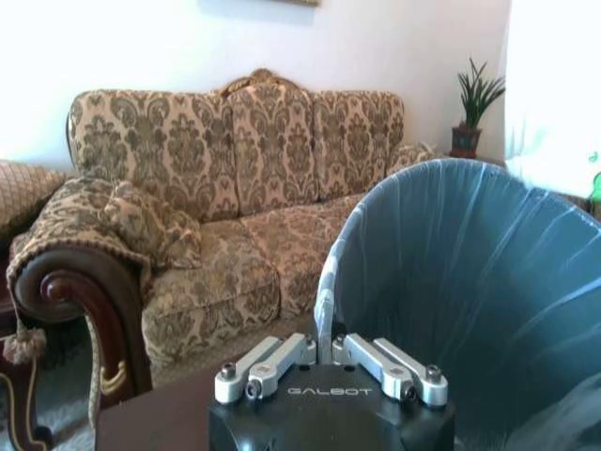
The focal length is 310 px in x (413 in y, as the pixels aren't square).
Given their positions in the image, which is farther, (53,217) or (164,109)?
(164,109)

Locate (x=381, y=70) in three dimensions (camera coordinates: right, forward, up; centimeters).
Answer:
(62.4, 246.3, 95.0)

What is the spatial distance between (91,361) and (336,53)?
79.68 inches

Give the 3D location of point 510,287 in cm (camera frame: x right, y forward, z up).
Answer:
(17.9, 26.3, -3.9)

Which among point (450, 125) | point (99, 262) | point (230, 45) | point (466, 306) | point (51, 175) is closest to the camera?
point (466, 306)

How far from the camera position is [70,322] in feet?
3.55

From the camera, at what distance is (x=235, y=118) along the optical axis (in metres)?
1.74

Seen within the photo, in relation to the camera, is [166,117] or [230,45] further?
[230,45]

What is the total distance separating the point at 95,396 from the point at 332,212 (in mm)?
1333

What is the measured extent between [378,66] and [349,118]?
2.124 feet

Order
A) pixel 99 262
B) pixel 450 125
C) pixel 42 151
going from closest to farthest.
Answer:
pixel 99 262
pixel 42 151
pixel 450 125

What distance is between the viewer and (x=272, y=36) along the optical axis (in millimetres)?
1991

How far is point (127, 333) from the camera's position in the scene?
1.08m

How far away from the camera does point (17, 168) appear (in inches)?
51.91

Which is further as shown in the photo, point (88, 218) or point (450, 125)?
point (450, 125)

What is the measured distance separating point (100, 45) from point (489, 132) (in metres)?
3.47

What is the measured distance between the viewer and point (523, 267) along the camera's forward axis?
25.5 cm

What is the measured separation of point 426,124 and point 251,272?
2.24 m

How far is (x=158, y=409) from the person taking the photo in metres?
0.70

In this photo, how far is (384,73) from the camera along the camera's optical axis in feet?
8.14

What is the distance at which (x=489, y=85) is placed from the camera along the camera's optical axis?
8.845ft

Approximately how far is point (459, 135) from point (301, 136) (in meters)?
1.72

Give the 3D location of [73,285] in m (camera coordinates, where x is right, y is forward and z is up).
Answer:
(-0.734, 0.962, -0.138)
